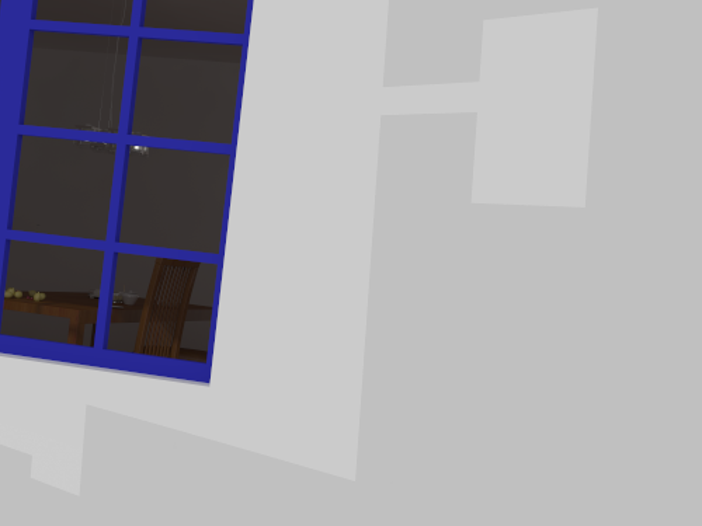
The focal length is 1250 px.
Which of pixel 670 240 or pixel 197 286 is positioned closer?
pixel 670 240

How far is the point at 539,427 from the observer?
11.2 feet

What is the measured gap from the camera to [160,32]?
391cm

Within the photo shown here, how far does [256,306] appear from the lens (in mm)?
3690

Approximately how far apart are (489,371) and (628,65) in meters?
0.93

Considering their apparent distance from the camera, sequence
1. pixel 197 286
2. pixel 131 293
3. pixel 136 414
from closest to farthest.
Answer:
1. pixel 136 414
2. pixel 131 293
3. pixel 197 286

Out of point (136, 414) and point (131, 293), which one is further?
point (131, 293)

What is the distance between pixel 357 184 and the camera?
361 cm

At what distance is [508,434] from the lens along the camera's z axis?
11.3 ft

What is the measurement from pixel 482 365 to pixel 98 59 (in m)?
6.97

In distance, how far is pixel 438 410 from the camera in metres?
3.51

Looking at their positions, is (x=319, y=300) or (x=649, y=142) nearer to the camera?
(x=649, y=142)

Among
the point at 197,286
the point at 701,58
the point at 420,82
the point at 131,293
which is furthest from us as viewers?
the point at 197,286

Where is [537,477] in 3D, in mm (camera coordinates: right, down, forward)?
(515, 595, 3413)

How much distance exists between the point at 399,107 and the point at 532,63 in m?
0.40

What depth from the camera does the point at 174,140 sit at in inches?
153

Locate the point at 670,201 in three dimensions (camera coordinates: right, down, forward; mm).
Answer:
(865, -167, 3323)

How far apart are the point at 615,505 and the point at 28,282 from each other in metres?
7.33

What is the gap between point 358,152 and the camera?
3.61 metres

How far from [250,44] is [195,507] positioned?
1384 mm

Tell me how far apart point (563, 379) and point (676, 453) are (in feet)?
1.19

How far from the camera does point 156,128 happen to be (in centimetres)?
961

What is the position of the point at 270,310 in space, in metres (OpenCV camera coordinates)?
(-0.24, 0.14, 3.68)
